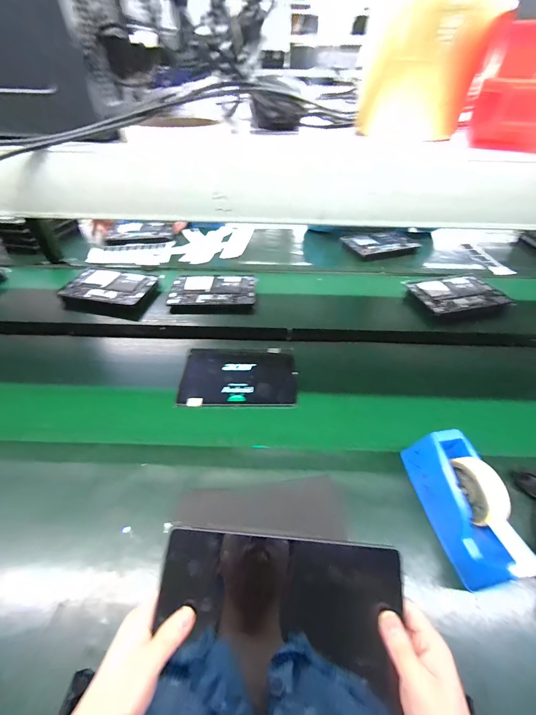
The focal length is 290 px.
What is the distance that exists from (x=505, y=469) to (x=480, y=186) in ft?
1.626

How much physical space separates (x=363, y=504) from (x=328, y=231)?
108.8 cm

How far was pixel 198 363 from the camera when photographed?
2.220 ft

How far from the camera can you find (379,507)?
1.526 ft

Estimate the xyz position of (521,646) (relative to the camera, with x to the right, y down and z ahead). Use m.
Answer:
(0.317, 0.361, 0.361)

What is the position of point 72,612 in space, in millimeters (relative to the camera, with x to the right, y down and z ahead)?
(-260, 339, 384)

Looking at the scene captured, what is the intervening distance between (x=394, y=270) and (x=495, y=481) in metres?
0.835

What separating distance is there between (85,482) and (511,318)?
109.8 centimetres

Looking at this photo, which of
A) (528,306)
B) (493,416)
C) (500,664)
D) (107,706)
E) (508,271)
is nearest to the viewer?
(107,706)

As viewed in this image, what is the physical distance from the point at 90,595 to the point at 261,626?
0.285 meters

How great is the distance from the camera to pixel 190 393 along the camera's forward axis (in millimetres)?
619

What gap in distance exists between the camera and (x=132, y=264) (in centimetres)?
105.8

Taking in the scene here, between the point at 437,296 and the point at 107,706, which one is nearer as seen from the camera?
the point at 107,706

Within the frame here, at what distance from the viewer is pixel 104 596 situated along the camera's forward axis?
39.7 centimetres

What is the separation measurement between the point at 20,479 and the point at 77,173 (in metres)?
0.520

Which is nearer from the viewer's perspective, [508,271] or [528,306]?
[528,306]

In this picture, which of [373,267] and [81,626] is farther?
[373,267]

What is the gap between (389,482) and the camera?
0.483m

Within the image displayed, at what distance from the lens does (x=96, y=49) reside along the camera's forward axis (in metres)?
0.208

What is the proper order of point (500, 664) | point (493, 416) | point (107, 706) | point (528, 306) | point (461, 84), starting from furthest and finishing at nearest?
1. point (528, 306)
2. point (493, 416)
3. point (500, 664)
4. point (107, 706)
5. point (461, 84)

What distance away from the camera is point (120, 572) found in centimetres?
41.8

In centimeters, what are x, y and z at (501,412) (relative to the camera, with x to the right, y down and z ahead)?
(48.2, 11.3, 59.6)

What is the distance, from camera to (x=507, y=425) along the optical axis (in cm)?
59.0
